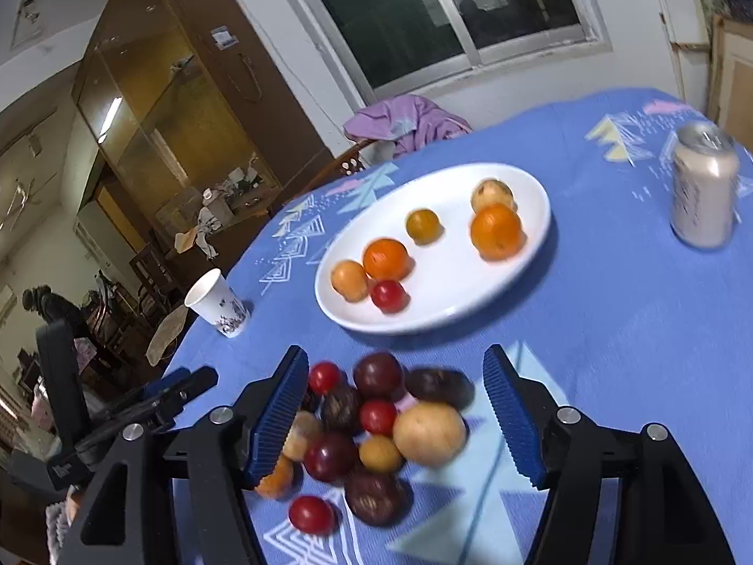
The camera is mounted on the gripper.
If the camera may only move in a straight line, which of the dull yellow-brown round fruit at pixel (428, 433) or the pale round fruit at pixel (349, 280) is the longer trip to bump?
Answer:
the pale round fruit
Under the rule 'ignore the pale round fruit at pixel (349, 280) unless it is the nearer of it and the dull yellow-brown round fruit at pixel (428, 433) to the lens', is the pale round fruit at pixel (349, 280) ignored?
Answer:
yes
